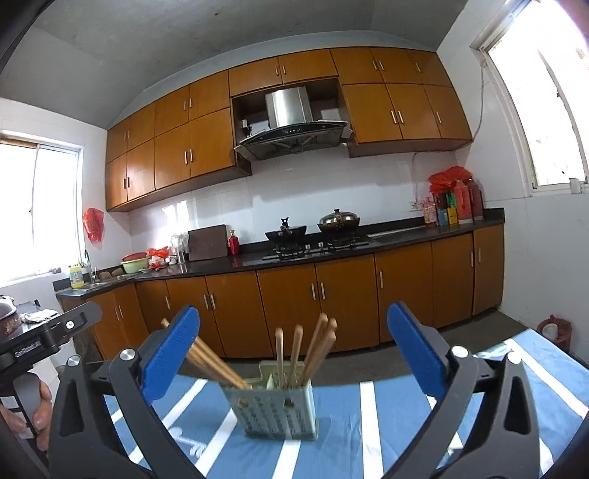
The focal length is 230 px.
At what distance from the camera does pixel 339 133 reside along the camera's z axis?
1.592 m

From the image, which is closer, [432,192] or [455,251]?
[455,251]

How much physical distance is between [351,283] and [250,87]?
170.9cm

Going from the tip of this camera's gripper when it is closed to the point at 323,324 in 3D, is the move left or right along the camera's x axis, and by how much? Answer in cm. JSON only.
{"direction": "right", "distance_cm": 2.8}

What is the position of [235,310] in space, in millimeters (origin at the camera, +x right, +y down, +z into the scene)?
(-410, 495, 1499)

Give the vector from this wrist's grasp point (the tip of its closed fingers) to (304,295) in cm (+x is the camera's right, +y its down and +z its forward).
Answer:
(6.9, 32.6, 130.9)

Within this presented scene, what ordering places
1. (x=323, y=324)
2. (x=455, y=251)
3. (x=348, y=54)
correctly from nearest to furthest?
(x=323, y=324) → (x=455, y=251) → (x=348, y=54)

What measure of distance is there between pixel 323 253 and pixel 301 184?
0.783 metres

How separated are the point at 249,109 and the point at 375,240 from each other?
159.3 centimetres

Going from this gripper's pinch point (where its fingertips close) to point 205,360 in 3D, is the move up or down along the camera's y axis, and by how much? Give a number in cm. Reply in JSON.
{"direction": "down", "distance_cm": 11.4}

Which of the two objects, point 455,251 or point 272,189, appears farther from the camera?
point 272,189

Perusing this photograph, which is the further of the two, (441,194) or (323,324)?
(441,194)

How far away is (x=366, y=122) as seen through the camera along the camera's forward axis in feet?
4.912

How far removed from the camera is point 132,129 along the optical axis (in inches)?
67.84

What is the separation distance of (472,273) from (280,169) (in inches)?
71.57

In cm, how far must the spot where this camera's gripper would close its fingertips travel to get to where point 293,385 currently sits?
20.9

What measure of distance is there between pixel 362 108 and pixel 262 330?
1.810m

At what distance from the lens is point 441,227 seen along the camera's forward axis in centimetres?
154.2

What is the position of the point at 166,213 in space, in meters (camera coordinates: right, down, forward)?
(-1.355, -0.272, 2.146)

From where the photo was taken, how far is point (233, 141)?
5.304ft

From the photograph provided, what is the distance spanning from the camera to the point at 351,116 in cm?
150.7

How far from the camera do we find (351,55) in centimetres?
144.3

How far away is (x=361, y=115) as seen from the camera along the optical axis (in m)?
1.496

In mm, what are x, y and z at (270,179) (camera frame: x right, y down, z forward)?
(-217, -532, 1990)

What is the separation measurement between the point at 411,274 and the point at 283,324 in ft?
3.027

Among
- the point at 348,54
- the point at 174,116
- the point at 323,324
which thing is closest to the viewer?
the point at 323,324

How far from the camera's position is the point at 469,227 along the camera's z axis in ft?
4.210
